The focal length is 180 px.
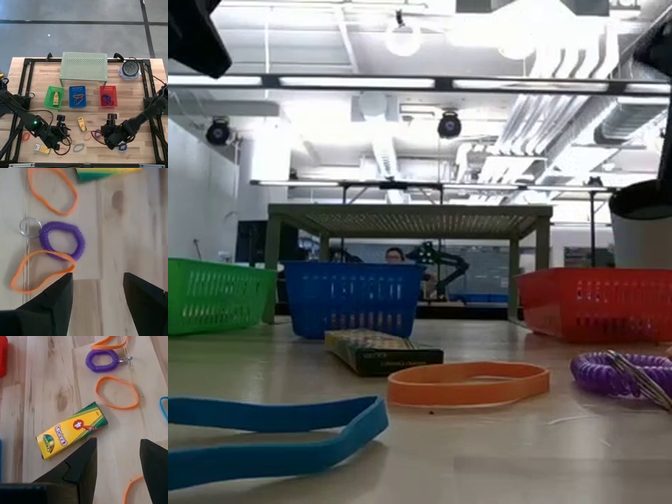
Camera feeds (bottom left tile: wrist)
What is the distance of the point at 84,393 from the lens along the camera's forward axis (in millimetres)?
276

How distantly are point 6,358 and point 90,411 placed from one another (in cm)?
21.9

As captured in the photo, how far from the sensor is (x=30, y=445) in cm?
27.3

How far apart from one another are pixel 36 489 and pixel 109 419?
0.22 meters

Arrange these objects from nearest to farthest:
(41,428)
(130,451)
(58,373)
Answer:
1. (130,451)
2. (41,428)
3. (58,373)

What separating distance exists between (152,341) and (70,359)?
0.14m

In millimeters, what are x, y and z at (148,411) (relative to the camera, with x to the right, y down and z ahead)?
(86, -11, 234)

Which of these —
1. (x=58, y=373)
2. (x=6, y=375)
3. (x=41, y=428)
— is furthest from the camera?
(x=6, y=375)

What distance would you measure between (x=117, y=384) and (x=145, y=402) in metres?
0.05

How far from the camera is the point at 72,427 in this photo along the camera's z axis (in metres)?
0.25

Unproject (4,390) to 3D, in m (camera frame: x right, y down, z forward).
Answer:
(-0.139, -0.053, 0.331)

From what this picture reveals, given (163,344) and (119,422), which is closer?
(119,422)

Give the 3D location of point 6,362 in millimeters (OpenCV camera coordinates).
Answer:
(-145, -108, 355)

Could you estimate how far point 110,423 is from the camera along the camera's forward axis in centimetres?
24.5

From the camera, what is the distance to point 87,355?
0.29 meters

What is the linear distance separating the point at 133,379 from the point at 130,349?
58 mm

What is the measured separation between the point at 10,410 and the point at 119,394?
0.593 feet

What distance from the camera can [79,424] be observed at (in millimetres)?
245

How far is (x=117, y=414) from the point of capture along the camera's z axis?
247 millimetres

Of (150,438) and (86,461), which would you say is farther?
(150,438)

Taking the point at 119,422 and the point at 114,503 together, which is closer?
the point at 114,503

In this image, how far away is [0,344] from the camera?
0.34m

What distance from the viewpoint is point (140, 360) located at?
0.27 metres
